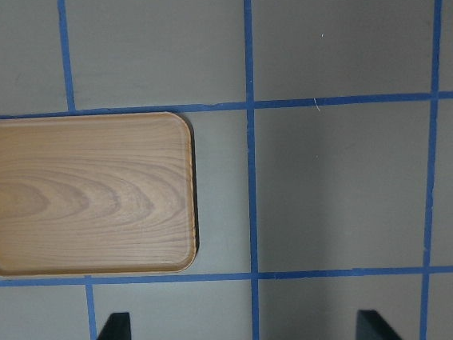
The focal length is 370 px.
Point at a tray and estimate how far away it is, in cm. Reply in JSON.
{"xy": [88, 194], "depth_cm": 52.3}
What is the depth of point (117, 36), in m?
0.492
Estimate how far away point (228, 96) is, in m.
0.499
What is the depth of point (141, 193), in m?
0.520
